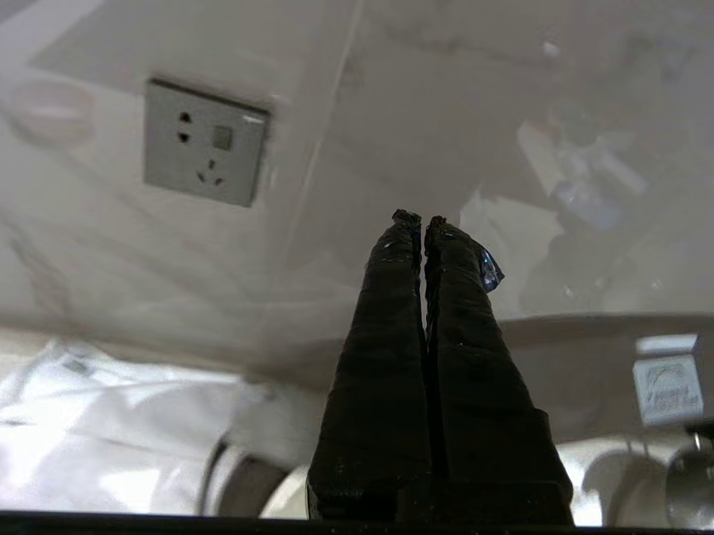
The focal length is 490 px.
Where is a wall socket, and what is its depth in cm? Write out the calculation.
Pixel: (206, 143)
Edge pixels: (144, 129), (262, 156)
Size in pixels = sqrt((262 - 144)^2 + (156 - 129)^2) = 121 px
Physical size: about 9.4 cm
Distance = focal length * physical size / size in pixels = 490 * 9.4 / 121 = 38.1 cm
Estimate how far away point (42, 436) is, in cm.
46.4
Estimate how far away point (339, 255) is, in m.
0.481
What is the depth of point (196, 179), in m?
0.415
